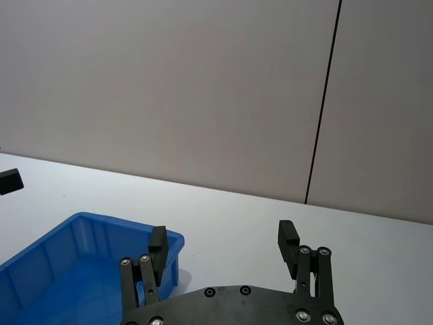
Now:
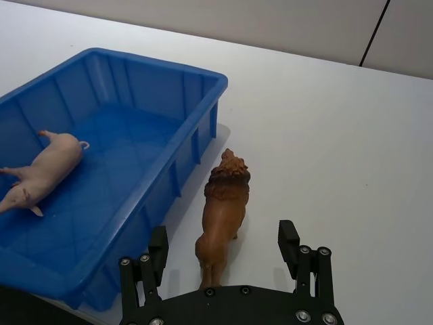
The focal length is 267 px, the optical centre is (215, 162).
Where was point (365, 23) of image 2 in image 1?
[299, 172]
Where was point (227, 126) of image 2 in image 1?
[189, 271]
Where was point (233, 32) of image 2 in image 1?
[200, 179]
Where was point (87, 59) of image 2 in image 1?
[74, 222]
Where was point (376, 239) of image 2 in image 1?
out of view
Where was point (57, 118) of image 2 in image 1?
[40, 277]
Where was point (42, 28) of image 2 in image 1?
[41, 180]
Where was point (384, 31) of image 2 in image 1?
[315, 178]
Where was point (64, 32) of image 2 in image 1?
[59, 183]
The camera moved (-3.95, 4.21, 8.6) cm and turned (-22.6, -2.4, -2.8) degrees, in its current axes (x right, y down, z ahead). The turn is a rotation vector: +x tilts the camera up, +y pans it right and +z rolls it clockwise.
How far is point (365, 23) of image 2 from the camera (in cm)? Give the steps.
Match in image 1: (299, 172)
Lens distortion: small
With the camera's turn undone = (299, 172) rotated by (22.6, 2.4, 2.8) degrees = (319, 67)
Parallax in x = 319 - 365 = -46 px
Pixels from centre = 319 - 215 = 104 px
Depth = (focal length · move right - pixels from centre · move ahead) / parallax = (267 · (-3.95) - 104 · 8.6) / (-46) = (-1054.65 - 894.4) / (-46) = -1949.05 / (-46) = 42.4 cm
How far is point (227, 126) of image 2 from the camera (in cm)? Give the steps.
Match in image 1: (189, 271)
Lens distortion: small
With the camera's turn undone = (189, 271) rotated by (22.6, 2.4, 2.8) degrees = (199, 159)
Parallax in y = 159 - 126 = 33 px
Pixels from centre = 159 - 162 = -3 px
Depth = (focal length · move down - pixels from centre · move ahead) / parallax = (267 · 4.21 - (-3) · 8.6) / 33 = (1124.07 - (-25.8)) / 33 = 1149.87 / 33 = 34.8 cm
